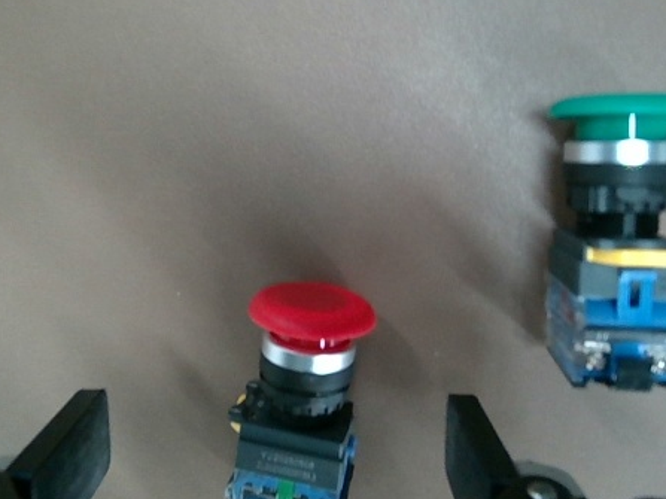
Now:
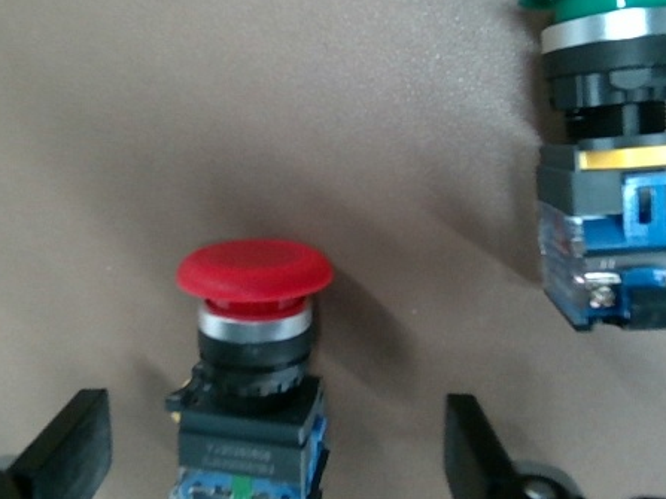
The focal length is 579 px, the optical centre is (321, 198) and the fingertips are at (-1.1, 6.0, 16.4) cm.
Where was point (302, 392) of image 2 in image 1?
[341, 414]
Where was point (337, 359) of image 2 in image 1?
[367, 388]
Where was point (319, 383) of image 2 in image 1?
[353, 407]
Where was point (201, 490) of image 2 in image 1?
[251, 489]
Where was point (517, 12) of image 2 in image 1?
[544, 118]
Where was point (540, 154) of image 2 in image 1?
[553, 236]
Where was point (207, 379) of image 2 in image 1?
[262, 396]
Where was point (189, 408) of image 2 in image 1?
[248, 420]
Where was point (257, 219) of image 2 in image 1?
[309, 262]
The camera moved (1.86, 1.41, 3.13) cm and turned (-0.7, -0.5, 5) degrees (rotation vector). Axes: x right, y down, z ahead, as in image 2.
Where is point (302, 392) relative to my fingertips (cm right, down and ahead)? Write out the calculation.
Same point in image 1: (341, 414)
Lens distortion: small
With the camera's turn undone = (341, 414) rotated by (0.7, 0.5, -5) degrees = (364, 403)
Parallax in x = 364 − 302 = 62 px
Pixels from centre = 364 − 321 = 43 px
Depth = (focal length × move right − pixels from centre × move ahead) ÷ parallax = (579 × 1.86 − 43 × 3.13) ÷ 62 = (1076.94 − 134.59) ÷ 62 = 942.35 ÷ 62 = 15.2 cm
Right of the camera = (x − centre x) × depth ÷ focal length = (302 − 321) × 15.2 ÷ 579 = -0.5 cm
Down from the camera = (y − centre y) × depth ÷ focal length = (392 − 198) × 15.2 ÷ 579 = 5.1 cm
Offset = (right, down, depth) − fingertips = (-0.5, 5.1, 15.2) − (-1.1, 6.0, 16.4) = (0.6, -0.9, -1.2) cm
Would the fingertips close on that exact spot? yes
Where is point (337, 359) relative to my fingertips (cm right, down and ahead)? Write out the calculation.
Same point in image 1: (367, 388)
Lens distortion: small
With the camera's turn undone = (367, 388) rotated by (0.7, 0.5, -5) degrees = (388, 375)
Parallax in x = 388 − 337 = 51 px
Pixels from centre = 388 − 321 = 67 px
Depth = (focal length × move right − pixels from centre × move ahead) ÷ parallax = (579 × 1.86 − 67 × 3.13) ÷ 51 = (1076.94 − 209.71) ÷ 51 = 867.23 ÷ 51 = 17.0 cm
Right of the camera = (x − centre x) × depth ÷ focal length = (337 − 321) × 17.0 ÷ 579 = 0.5 cm
Down from the camera = (y − centre y) × depth ÷ focal length = (359 − 198) × 17.0 ÷ 579 = 4.7 cm
Offset = (right, down, depth) − fingertips = (0.5, 4.7, 17.0) − (-1.1, 6.0, 16.4) = (1.6, -1.3, 0.6) cm
Would the fingertips close on that exact spot? maybe
